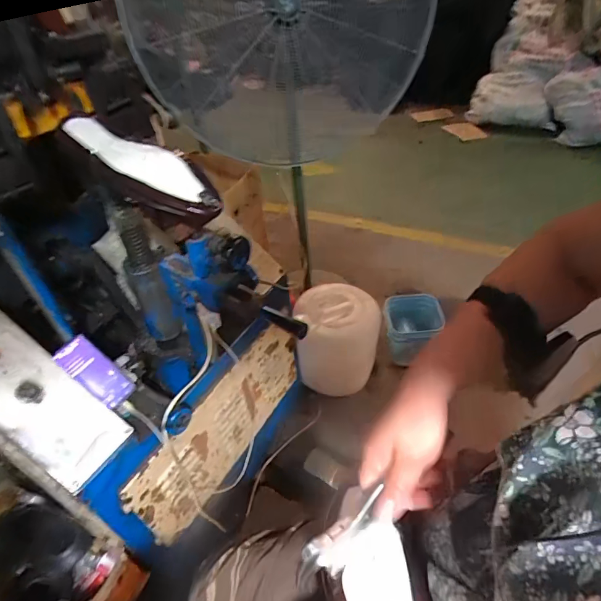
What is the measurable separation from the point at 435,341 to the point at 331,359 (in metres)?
0.993

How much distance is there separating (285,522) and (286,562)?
23.30 inches

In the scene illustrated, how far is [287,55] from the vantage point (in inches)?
41.61

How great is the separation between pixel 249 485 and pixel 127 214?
974mm

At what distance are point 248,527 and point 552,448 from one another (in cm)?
94.8

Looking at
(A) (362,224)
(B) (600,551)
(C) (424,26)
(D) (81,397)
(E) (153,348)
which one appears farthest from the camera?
(A) (362,224)

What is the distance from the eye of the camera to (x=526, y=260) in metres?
0.391

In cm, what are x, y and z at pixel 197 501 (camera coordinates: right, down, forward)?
(-24.3, 47.2, 94.0)

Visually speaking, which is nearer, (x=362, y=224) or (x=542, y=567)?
(x=542, y=567)

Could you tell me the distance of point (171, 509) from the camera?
34.51 inches

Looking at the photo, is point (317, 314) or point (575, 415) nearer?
point (575, 415)

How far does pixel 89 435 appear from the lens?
70.4cm

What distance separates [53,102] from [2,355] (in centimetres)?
42.7

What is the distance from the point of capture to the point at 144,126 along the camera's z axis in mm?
741

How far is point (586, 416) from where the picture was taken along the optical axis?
206 mm

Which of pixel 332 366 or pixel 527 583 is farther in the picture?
pixel 332 366

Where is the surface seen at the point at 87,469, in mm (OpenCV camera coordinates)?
(-361, 286, 677)

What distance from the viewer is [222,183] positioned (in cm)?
152.3

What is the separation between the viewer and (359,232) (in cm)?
243.0

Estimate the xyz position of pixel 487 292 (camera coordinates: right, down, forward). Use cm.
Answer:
(18.4, -0.8, 39.3)

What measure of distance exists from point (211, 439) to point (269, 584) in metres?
0.512

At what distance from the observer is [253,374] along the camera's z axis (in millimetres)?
1029

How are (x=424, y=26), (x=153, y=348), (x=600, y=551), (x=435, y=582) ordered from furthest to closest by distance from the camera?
1. (x=424, y=26)
2. (x=153, y=348)
3. (x=435, y=582)
4. (x=600, y=551)
